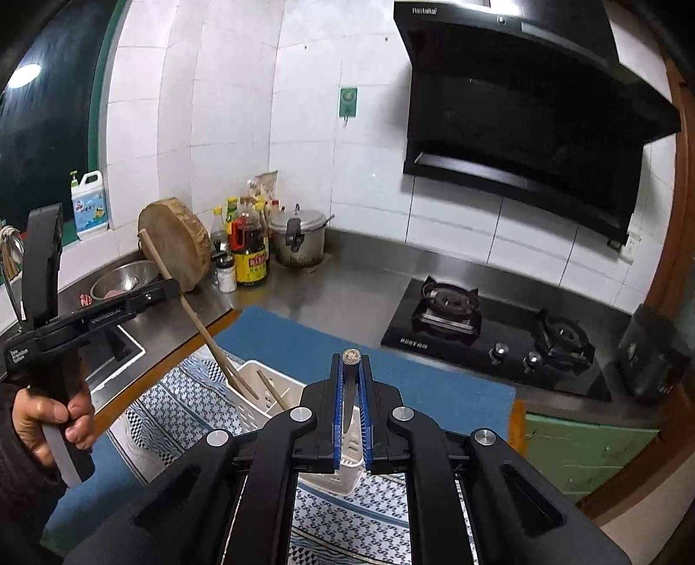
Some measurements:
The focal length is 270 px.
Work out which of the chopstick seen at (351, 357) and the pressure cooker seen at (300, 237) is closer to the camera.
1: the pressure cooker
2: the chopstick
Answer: 2: the chopstick
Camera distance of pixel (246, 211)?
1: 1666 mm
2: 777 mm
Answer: 2: 777 mm
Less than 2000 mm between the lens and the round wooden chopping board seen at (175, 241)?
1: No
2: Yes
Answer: 2: Yes
